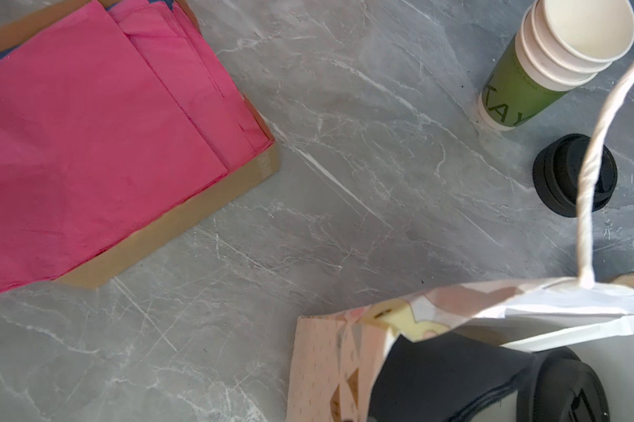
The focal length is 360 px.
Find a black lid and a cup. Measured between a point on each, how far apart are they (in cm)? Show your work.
Black lid: at (560, 160), depth ≈ 40.2 cm
Cup: at (578, 26), depth ≈ 31.9 cm
Gap in the image plane ≈ 10.1 cm
Depth gap = 40.2 - 31.9 = 8.3 cm
Total distance = √(gap in the image plane² + depth gap²) = √(10.1² + 8.3²) = 13.1 cm
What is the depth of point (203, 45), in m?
0.355
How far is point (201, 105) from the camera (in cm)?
33.9
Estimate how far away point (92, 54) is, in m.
0.325
